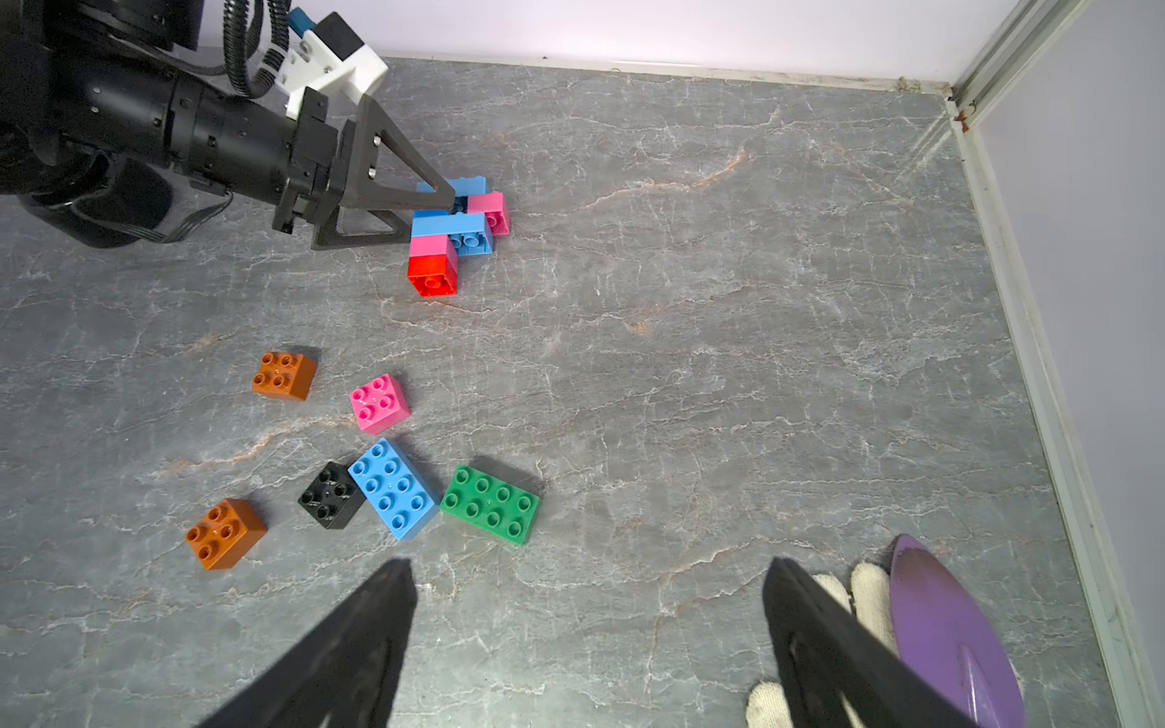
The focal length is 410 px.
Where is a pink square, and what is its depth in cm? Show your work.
Location: (378, 400)
Endpoints: (367, 384), (390, 426)
Size in pixels = √((390 − 367)² + (426 − 384)²) = 48 px
True size ≈ 3.6 cm
Distance = focal length × true size / size in pixels = 410 × 3.6 / 48 = 30.8 cm
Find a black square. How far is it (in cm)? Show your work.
Location: (334, 496)
Endpoints: (313, 479), (353, 513)
Size in pixels = √((353 − 313)² + (513 − 479)²) = 52 px
True size ≈ 3.7 cm
Distance = focal length × true size / size in pixels = 410 × 3.7 / 52 = 29.2 cm
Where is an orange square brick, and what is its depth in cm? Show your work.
Location: (228, 532)
Endpoints: (206, 515), (244, 553)
Size in pixels = √((244 − 206)² + (553 − 515)²) = 54 px
True size ≈ 3.5 cm
Distance = focal length × true size / size in pixels = 410 × 3.5 / 54 = 26.6 cm
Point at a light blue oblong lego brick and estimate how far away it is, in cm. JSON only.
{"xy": [467, 185], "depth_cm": 38.0}
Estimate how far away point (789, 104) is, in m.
0.446
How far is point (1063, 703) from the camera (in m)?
0.251
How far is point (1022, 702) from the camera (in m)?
0.237
